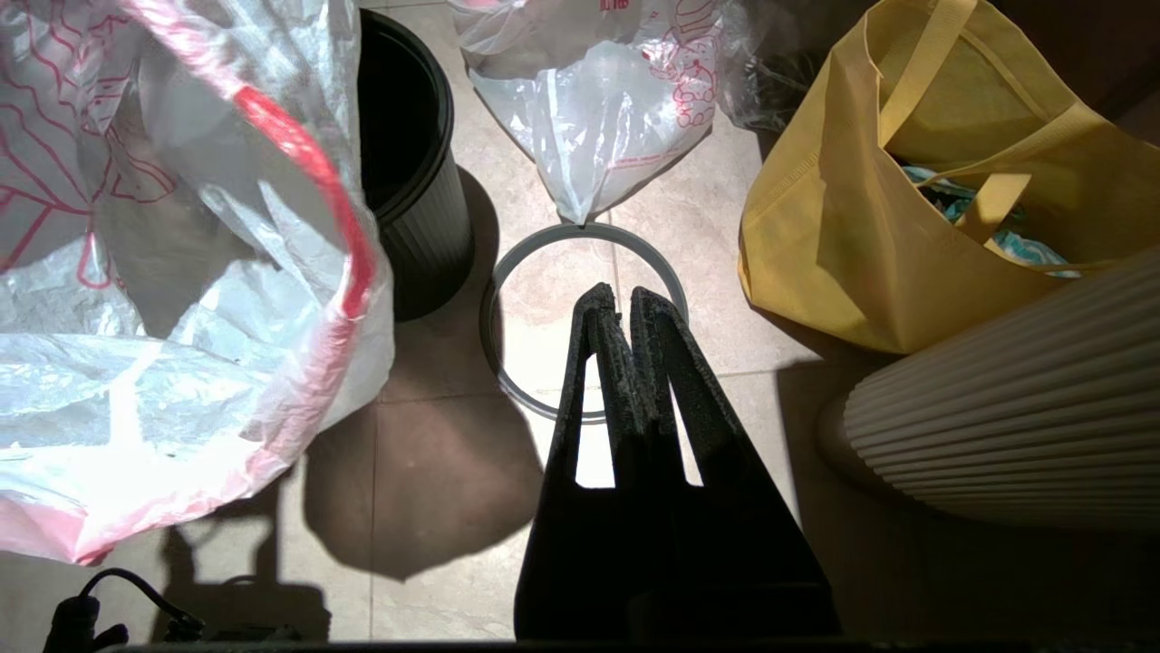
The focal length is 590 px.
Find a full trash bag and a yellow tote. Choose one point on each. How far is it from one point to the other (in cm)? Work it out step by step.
Full trash bag: pixel (589, 101), depth ≈ 73.9 cm
Yellow tote: pixel (906, 199), depth ≈ 41.7 cm
Difference in the image plane ≈ 29.8 cm
Depth difference = 73.9 - 41.7 = 32.2 cm
Straight-line distance = sqrt(difference in the image plane^2 + depth difference^2) = sqrt(29.8^2 + 32.2^2) = 43.9 cm
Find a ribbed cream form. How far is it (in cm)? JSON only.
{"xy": [1015, 418], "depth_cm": 38.4}
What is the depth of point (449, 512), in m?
0.65
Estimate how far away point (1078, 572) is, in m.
0.62
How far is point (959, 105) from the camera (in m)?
0.48
